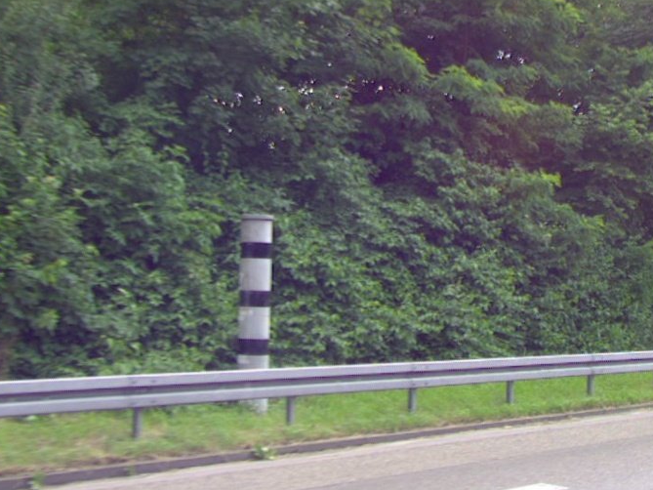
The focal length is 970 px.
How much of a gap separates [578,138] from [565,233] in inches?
72.7

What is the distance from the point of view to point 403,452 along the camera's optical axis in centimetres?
987

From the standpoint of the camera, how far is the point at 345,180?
15.7 metres

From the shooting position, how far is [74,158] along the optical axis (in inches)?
490

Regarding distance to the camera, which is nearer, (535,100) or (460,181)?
(460,181)

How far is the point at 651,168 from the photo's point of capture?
68.2ft

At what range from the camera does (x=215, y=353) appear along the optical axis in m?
12.8

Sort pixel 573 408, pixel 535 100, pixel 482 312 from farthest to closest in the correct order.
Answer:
pixel 535 100 > pixel 482 312 > pixel 573 408

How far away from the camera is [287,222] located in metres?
14.6

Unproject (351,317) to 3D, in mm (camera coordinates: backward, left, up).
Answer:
(-14933, -374, -1087)

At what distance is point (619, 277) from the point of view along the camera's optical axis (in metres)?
20.0

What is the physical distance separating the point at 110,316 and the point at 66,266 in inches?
34.6

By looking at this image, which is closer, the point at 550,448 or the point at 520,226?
the point at 550,448

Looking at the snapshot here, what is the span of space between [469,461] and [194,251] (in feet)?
18.5

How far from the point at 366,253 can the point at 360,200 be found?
85 cm

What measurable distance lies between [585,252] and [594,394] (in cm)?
486

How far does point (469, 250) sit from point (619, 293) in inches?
171

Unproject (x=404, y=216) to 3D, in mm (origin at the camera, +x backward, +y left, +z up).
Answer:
(-16370, -1290, 449)

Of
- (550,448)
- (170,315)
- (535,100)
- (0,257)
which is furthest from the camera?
(535,100)

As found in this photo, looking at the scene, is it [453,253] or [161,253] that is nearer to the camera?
[161,253]

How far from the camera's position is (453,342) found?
1629 centimetres

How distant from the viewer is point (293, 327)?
46.1ft

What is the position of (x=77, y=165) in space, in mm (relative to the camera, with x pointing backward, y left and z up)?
(-12831, 3312, 1008)
